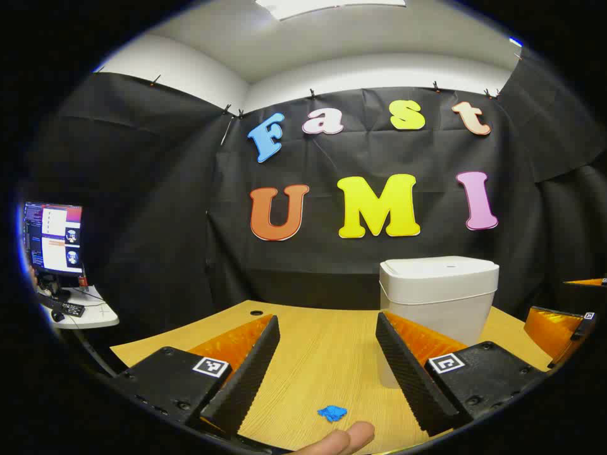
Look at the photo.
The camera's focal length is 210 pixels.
(1) What's the depth to the surface at (x=467, y=177)?
Solution: 56.3 cm
(2) Tell me the distance from the camera to the surface at (x=243, y=350).
Solution: 8.7 cm
(3) How far off is the surface at (x=185, y=195) from the surface at (x=243, y=350)?
Solution: 98.2 cm
(4) Estimate how far from the lens the surface at (x=194, y=277) is.
Solution: 87.7 cm
(5) Which sits in front relative to the camera, the surface at (x=297, y=148) or the surface at (x=193, y=356)?
Solution: the surface at (x=193, y=356)
(6) the depth at the surface at (x=175, y=248)?
Solution: 80.7 cm
(7) Distance of the surface at (x=185, y=195) from the lens?
Solution: 86.1 cm
